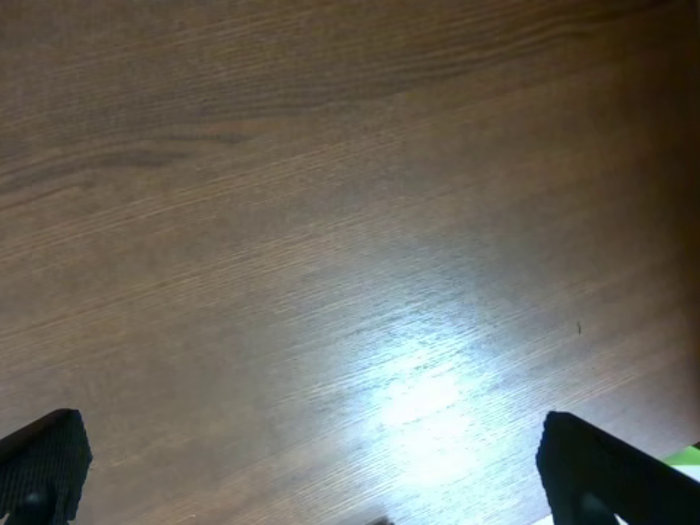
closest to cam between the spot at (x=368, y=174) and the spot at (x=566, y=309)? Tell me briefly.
Should be the spot at (x=368, y=174).
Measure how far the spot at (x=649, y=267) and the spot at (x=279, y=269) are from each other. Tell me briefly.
~32cm
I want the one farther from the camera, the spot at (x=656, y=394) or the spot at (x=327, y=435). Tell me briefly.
The farther one is the spot at (x=656, y=394).
